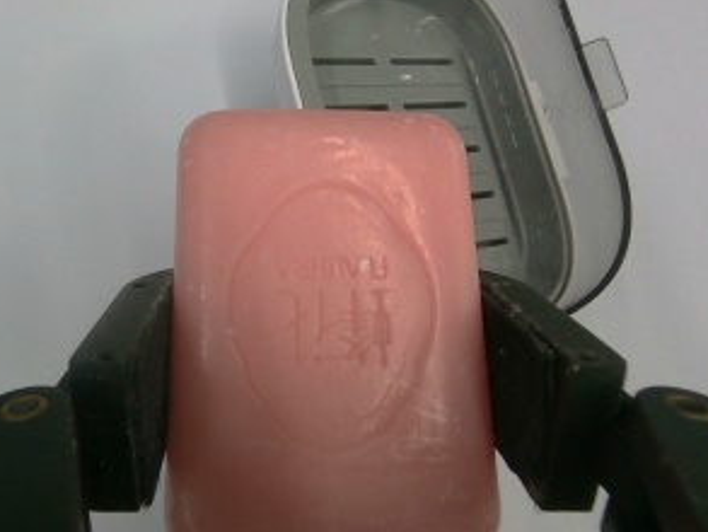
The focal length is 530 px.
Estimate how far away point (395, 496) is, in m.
0.07
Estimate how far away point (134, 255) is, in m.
0.19
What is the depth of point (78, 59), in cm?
20.4
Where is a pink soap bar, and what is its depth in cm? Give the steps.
Position in the image: (332, 448)
Endpoints: (172, 338), (482, 338)
Size in the image = 482 - 172 = 310 px
True size ~ 4.8 cm
Depth = focal length * true size / size in the image = 530 * 4.8 / 310 = 8.2 cm
